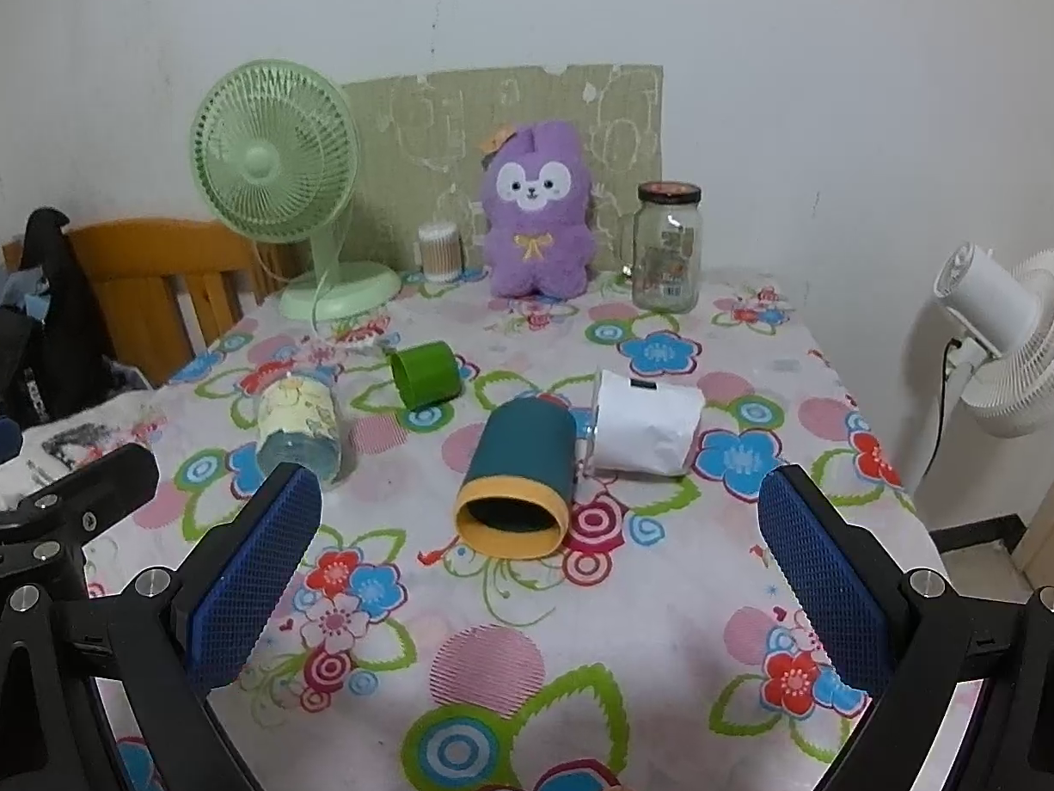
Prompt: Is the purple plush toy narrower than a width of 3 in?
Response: no

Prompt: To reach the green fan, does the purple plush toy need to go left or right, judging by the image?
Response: left

